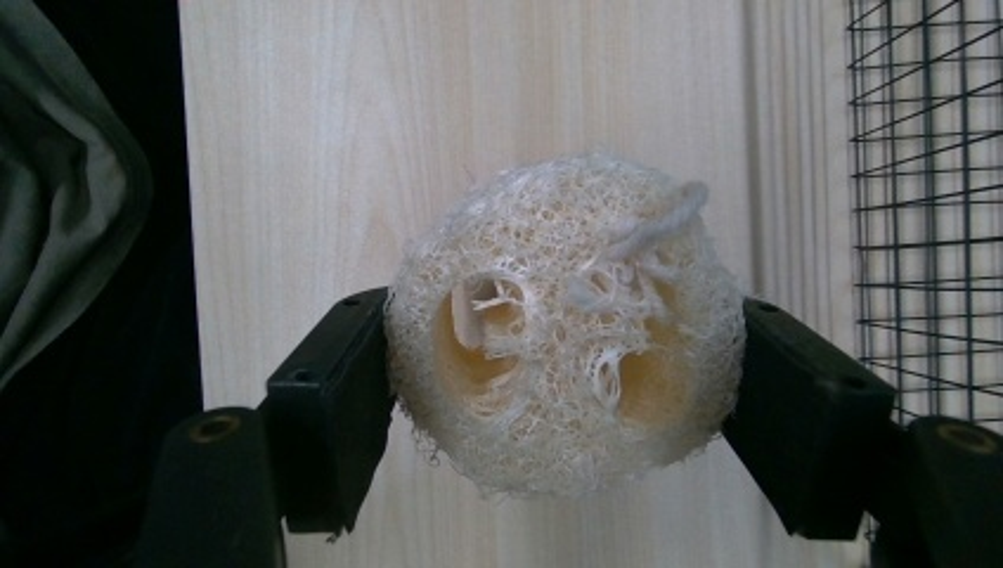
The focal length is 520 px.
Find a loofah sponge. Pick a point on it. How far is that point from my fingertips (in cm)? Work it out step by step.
Where the fingertips would meet: at (541, 313), depth ≈ 11.2 cm
Loofah sponge: at (566, 327), depth ≈ 7.2 cm
Forward = object depth - fingertip depth = 7.2 - 11.2 = -4.0 cm
Right of the fingertips ≈ 0.0 cm
Down from the fingertips ≈ 0.0 cm
Straight-line distance = sqrt(forward^2 + right^2 + down^2) = sqrt((-4.0)^2 + 0.0^2 + 0.0^2) = 4.0 cm
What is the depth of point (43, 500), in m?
0.294
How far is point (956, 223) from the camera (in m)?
0.190
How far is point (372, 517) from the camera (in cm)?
19.5
